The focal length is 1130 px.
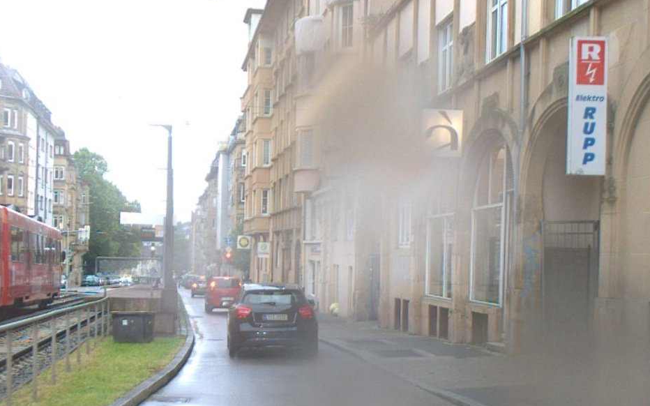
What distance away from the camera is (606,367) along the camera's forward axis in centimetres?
1639

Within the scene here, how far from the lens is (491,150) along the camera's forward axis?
23996 mm

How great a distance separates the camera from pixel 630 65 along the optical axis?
16468 mm

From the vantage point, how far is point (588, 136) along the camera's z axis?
16.5m

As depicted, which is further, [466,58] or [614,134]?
[466,58]

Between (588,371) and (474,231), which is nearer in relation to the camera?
(588,371)

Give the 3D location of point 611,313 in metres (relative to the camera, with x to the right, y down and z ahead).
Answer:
(4.10, 1.51, 16.25)

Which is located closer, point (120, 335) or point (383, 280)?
point (120, 335)

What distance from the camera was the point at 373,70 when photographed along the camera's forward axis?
1473 inches

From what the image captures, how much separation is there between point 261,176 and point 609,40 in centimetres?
5997

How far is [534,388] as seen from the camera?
14.9 meters

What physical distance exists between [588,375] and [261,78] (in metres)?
61.6

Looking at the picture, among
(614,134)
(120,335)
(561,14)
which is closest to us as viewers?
(614,134)

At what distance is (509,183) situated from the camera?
22582 mm

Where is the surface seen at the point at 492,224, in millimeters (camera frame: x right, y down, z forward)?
(3741, 464, 25437)

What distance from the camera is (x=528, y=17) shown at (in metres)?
21.1

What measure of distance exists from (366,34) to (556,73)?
20.0 meters

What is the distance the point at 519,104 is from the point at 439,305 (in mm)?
7162

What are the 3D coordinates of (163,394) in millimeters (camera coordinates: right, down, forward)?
(-2134, 2414, 14710)

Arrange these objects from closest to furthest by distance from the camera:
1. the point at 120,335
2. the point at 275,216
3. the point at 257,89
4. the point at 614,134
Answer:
the point at 614,134, the point at 120,335, the point at 275,216, the point at 257,89

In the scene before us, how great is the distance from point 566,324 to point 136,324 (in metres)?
9.19

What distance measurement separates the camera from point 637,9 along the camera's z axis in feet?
53.5

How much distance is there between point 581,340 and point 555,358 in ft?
6.29
